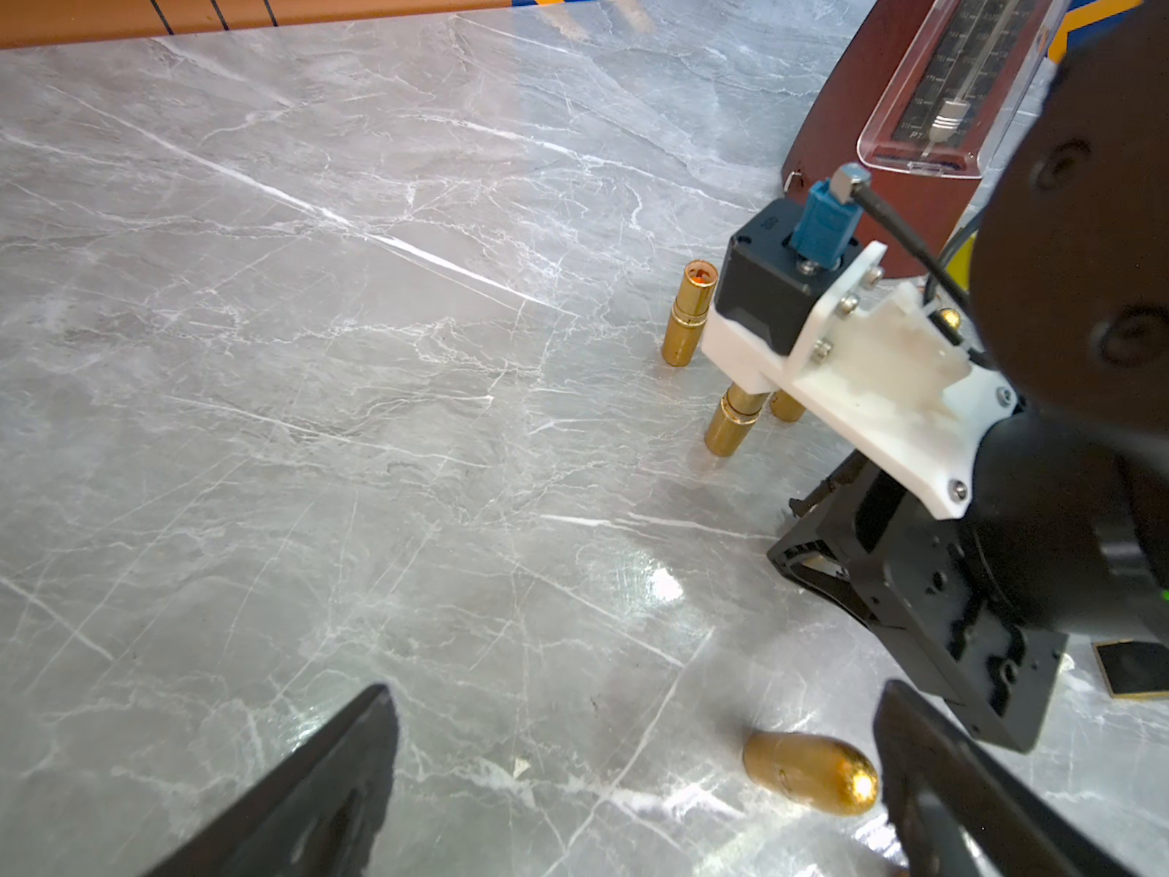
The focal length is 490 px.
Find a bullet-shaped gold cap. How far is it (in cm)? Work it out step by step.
Location: (810, 769)
Edges: (800, 803), (822, 736)
Apparent span = sqrt((822 - 800)**2 + (803 - 736)**2) = 71 px
Actual span ~ 2.2 cm
Distance from the camera = focal length * actual span / apparent span = 490 * 2.2 / 71 = 15.2 cm
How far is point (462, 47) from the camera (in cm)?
39.6
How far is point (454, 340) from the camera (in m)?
0.266
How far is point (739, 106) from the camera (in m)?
0.409
